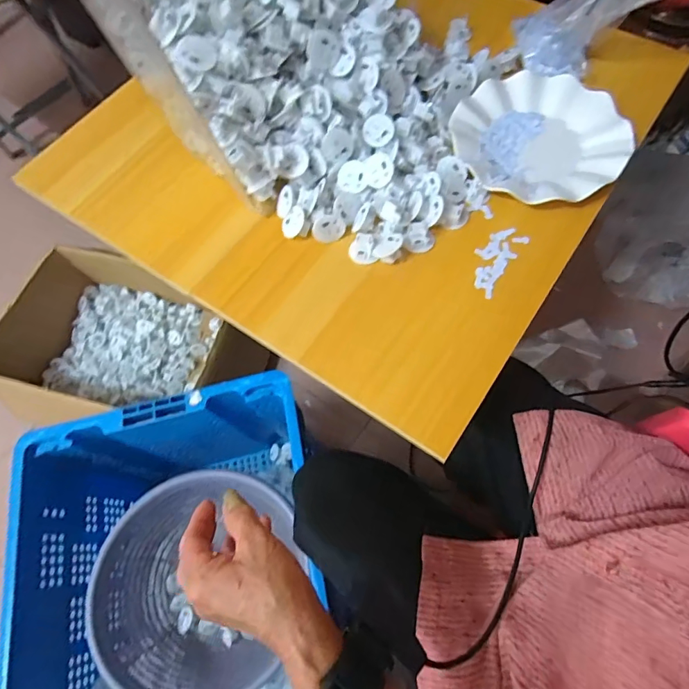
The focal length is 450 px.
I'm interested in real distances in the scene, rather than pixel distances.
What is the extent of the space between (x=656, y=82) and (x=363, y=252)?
428 mm

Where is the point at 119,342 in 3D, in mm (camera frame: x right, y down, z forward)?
(-485, -5, 1043)

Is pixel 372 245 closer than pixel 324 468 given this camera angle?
Yes

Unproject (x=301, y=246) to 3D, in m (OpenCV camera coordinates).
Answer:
(-0.041, -0.101, 0.470)

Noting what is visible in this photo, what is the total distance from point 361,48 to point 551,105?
223mm

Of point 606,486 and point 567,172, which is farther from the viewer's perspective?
point 567,172

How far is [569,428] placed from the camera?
1.511ft

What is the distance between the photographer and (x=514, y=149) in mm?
482

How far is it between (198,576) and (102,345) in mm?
864

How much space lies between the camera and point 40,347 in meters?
1.001

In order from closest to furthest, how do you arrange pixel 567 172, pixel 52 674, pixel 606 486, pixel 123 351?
1. pixel 606 486
2. pixel 567 172
3. pixel 52 674
4. pixel 123 351

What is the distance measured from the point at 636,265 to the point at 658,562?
0.861 metres

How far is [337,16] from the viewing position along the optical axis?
474 millimetres

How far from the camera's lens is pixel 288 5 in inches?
17.57

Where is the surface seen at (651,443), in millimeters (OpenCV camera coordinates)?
(323, 104, 435)

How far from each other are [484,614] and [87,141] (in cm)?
68.3

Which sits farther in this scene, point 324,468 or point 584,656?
point 324,468

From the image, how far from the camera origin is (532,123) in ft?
1.618

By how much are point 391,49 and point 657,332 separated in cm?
82.4

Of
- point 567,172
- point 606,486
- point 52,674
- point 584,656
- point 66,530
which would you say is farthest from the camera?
point 66,530

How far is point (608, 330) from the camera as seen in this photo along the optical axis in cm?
94.1

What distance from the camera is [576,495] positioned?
1.437ft

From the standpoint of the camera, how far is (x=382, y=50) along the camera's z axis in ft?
1.538
